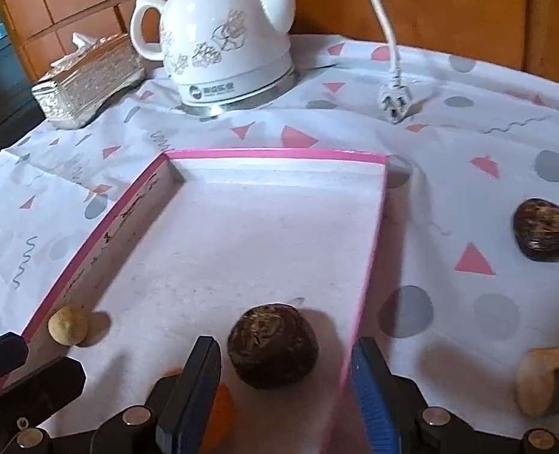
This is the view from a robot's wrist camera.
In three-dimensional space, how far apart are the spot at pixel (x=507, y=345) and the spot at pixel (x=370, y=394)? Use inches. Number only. 4.6
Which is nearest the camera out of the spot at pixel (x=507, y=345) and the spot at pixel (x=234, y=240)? spot at pixel (x=507, y=345)
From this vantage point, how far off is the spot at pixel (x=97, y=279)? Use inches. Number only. 9.4
